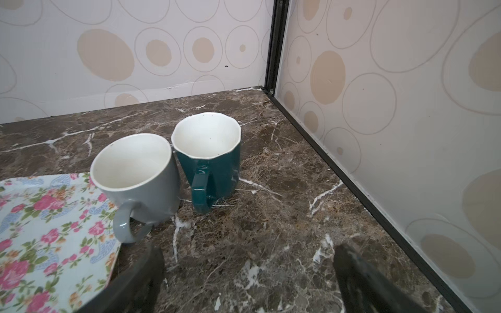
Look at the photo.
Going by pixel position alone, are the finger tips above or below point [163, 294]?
Above
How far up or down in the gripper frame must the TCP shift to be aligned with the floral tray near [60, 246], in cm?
Down by 10.9 centimeters
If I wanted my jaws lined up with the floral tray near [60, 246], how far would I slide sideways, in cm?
Left by 24.1 centimeters
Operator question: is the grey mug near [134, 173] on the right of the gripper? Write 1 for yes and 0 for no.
0
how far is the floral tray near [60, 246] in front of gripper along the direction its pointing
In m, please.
0.091 meters
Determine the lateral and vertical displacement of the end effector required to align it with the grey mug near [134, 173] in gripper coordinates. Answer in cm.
Left by 14.9 centimeters, then down by 3.5 centimeters
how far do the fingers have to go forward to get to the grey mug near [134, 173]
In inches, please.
5.3 inches
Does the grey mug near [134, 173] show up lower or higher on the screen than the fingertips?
Higher
